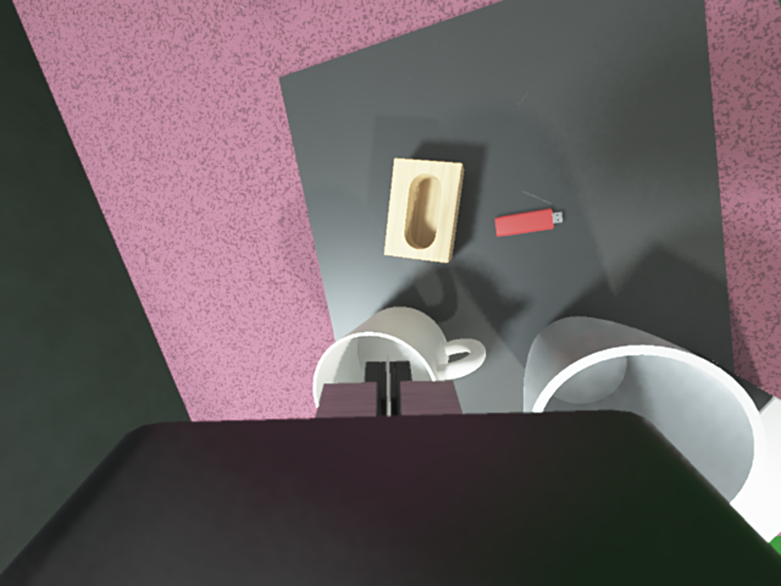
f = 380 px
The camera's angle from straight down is 17 deg.
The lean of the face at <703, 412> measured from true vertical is 5 deg.
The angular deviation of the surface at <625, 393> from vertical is 11 deg.
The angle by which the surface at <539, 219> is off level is 2 deg.
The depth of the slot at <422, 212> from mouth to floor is 1.1 inches.
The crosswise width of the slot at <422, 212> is 0.9 inches.
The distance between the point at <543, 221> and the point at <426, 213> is 3.4 inches.
